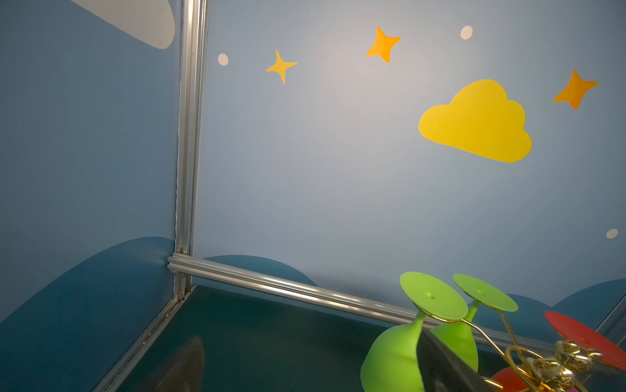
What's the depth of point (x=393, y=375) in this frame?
It's roughly 27.0 centimeters from the lens.
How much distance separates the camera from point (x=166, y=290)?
Its depth is about 55.1 centimeters.
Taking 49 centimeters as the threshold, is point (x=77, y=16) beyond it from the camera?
no
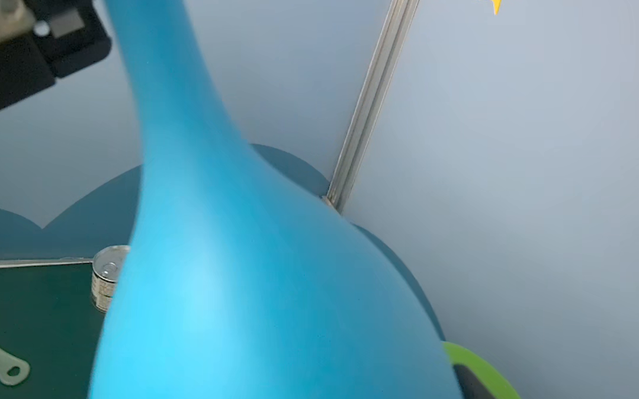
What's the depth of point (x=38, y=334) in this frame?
It's roughly 53.3 centimeters from the lens.
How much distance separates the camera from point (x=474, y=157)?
Its depth is about 59.9 centimeters.
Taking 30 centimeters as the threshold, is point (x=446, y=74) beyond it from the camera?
yes
